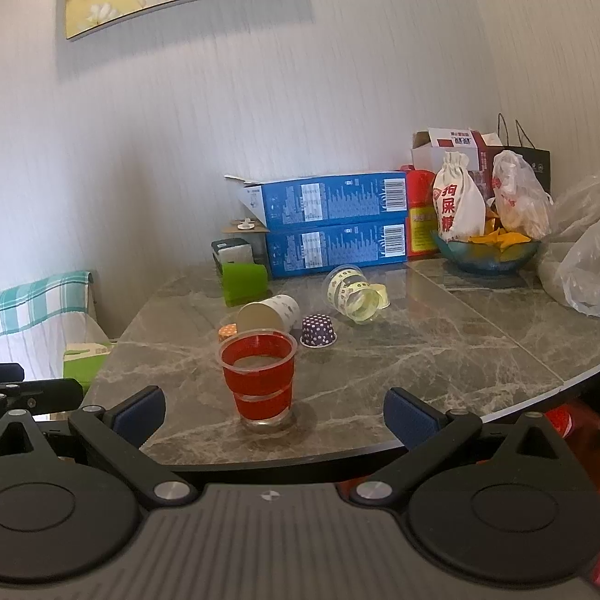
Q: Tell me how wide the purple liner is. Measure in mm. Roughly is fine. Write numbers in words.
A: forty-five millimetres
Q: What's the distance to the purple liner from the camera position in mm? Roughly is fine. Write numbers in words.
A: four hundred fifty-one millimetres
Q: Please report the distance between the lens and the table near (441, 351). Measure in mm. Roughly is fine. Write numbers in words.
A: three hundred ninety-one millimetres
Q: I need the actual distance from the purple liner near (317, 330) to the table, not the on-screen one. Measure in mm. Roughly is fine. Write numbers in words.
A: one hundred sixty-four millimetres
